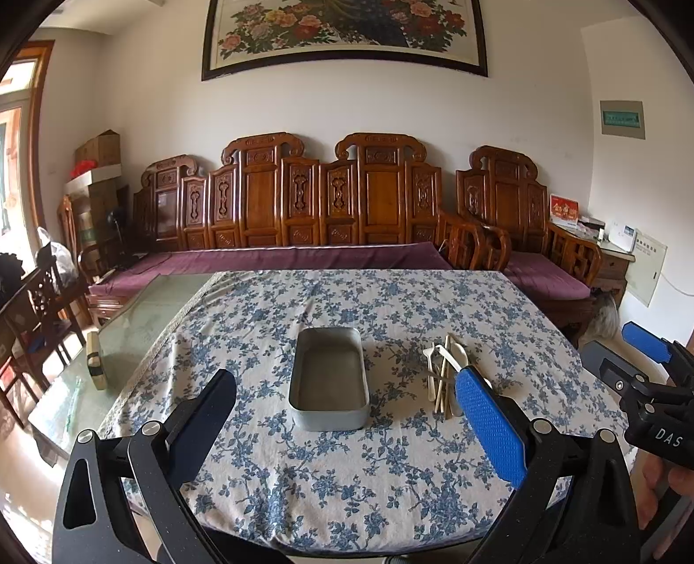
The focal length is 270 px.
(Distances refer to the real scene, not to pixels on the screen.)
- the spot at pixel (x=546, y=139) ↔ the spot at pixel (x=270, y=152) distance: 6 feet
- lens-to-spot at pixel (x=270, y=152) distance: 5 feet
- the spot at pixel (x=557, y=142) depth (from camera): 4 feet
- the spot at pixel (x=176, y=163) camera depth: 5 feet
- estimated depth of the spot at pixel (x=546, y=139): 4 feet
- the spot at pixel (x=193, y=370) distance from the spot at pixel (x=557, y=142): 8 feet
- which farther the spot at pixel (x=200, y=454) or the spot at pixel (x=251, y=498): the spot at pixel (x=251, y=498)
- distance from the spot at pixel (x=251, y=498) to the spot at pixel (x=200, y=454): 1 foot
